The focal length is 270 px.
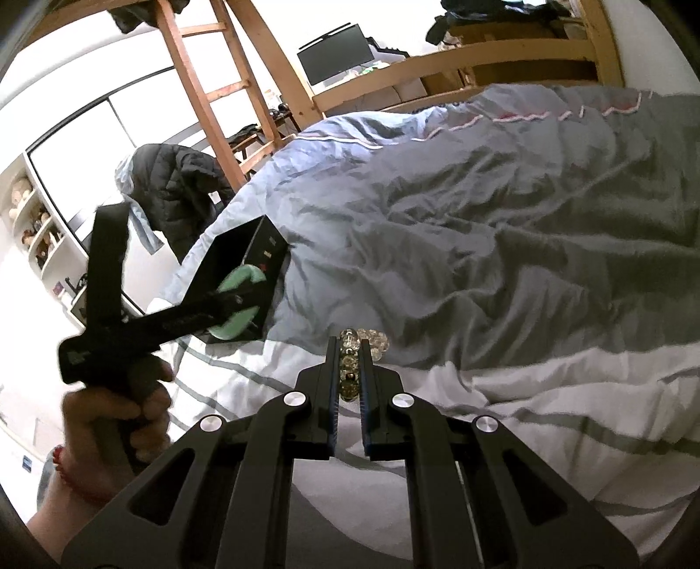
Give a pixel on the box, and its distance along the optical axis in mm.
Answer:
[271,245], 390 mm

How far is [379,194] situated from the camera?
39.9 cm

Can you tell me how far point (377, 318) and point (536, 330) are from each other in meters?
0.14

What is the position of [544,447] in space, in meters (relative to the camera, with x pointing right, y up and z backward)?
(0.098, -0.083, -0.091)

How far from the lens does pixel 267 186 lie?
0.54m

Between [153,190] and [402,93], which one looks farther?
[402,93]

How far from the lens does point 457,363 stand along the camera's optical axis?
0.613 ft

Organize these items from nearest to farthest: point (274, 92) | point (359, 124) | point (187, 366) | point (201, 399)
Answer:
point (201, 399)
point (187, 366)
point (359, 124)
point (274, 92)

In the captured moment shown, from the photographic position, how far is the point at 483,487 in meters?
0.04

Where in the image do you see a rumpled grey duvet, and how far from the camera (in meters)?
(481,228), 0.271 meters

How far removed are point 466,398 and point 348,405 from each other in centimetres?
9.5

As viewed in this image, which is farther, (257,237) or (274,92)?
(274,92)

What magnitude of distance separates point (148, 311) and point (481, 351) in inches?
20.47

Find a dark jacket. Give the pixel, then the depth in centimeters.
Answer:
(180,184), 115.4 centimeters

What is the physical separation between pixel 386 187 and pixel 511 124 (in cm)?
27.6

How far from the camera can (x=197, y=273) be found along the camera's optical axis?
375 millimetres

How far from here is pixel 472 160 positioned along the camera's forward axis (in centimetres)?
33.3

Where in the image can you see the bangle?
(239, 280)

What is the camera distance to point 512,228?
0.710 feet

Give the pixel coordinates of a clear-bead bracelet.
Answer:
[372, 339]

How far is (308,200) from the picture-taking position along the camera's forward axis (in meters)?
0.47

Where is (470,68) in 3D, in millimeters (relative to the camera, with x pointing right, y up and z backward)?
(389, 698, -609)
